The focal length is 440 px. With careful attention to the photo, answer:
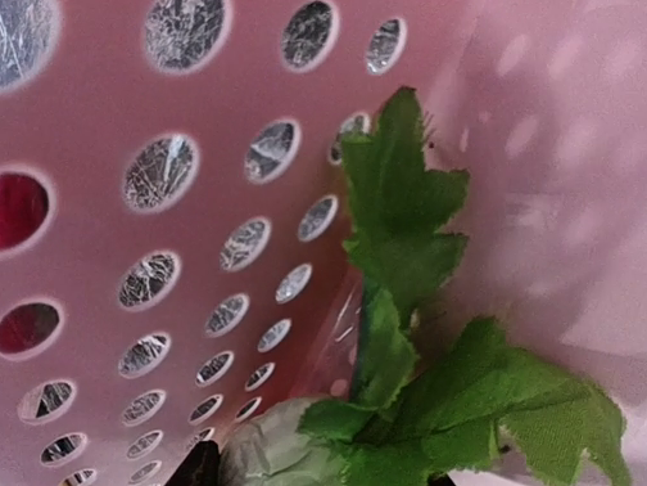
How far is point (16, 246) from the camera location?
3.2 cm

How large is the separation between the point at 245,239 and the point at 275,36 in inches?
1.09

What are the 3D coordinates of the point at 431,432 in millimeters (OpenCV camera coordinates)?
(18, 31, 66)

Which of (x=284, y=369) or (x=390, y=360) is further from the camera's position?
(x=284, y=369)

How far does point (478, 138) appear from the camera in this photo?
7.1cm

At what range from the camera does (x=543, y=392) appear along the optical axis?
0.062 m

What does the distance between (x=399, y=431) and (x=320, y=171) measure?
0.148ft

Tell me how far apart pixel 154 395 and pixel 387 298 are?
0.041 m

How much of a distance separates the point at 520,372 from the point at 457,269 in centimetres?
2.4

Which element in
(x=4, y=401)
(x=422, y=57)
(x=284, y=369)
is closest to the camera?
(x=4, y=401)

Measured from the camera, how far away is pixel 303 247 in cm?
7.2

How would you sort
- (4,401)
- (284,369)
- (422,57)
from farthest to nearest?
1. (284,369)
2. (422,57)
3. (4,401)

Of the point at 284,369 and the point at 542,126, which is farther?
the point at 284,369

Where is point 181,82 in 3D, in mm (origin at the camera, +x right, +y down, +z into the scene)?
(-13, -14, 36)

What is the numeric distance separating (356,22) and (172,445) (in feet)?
0.281

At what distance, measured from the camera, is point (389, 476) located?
0.207 feet

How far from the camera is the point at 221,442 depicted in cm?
10.2

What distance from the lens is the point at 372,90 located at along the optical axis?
0.192 feet

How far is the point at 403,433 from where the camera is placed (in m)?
0.069

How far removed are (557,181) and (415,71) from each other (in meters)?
0.029

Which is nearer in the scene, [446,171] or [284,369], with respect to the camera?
[446,171]

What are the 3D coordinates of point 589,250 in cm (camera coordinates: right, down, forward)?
(4.5, 0.1, 6.5)

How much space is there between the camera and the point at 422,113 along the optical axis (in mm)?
73
